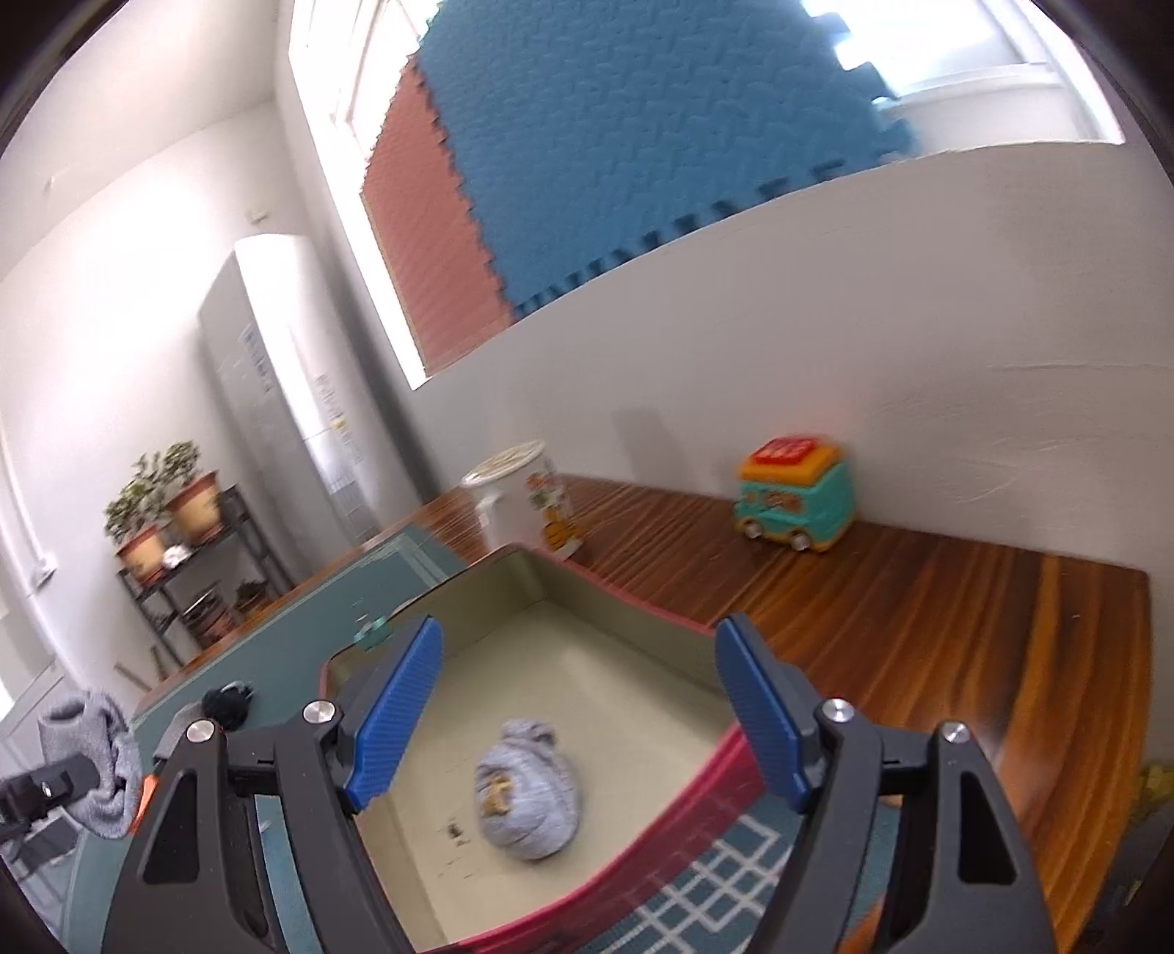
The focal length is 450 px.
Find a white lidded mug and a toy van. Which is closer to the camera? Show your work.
White lidded mug: pixel (525, 503), depth ≈ 38.5 cm
Toy van: pixel (797, 503), depth ≈ 26.7 cm
Compare the depths: 26.7 < 38.5
Answer: toy van
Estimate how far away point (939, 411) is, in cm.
19.1
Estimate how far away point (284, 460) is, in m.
1.256
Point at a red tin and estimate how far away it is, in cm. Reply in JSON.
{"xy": [646, 878], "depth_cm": 10.9}
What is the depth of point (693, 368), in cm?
34.6
